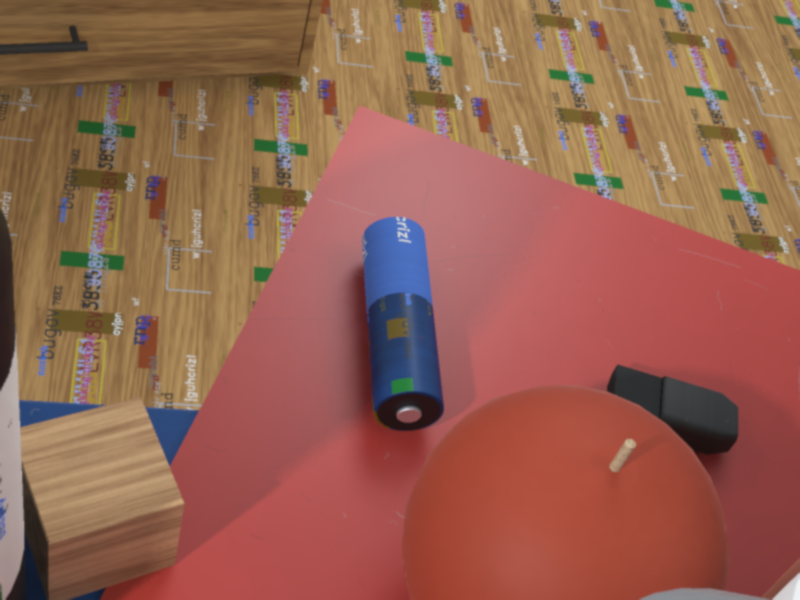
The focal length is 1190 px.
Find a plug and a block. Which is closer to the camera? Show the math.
Plug: pixel (681, 408), depth ~ 37.3 cm
Block: pixel (98, 499), depth ~ 28.6 cm
Comparison: 28.6 < 37.3
Answer: block
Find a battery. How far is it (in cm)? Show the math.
Location: (401, 326)
Edge pixels: (368, 326), (434, 321)
Span in pixels = sqrt((434 - 368)**2 + (326 - 321)**2) = 66 px
True span ~ 2.0 cm
Depth = focal length * true span / span in pixels = 1190 * 2.0 / 66 = 36.1 cm
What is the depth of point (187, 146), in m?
1.335
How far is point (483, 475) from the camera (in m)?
0.276
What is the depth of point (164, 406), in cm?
111.0
